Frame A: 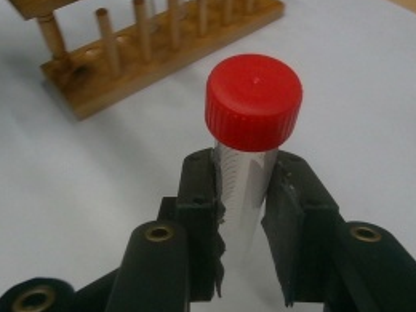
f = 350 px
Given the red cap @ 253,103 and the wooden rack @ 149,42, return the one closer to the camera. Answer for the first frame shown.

The red cap.

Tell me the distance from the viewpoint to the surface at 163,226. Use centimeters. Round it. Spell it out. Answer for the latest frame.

Seven centimetres.

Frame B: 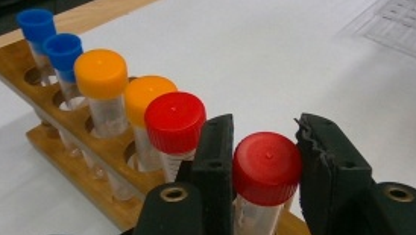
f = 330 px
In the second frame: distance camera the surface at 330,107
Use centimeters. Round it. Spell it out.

Thirty-one centimetres.

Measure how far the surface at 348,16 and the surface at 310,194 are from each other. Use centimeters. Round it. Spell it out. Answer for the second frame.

Forty-two centimetres.

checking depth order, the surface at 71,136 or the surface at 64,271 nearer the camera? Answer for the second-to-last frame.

The surface at 64,271.

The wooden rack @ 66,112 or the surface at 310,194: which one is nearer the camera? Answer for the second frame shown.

The surface at 310,194.

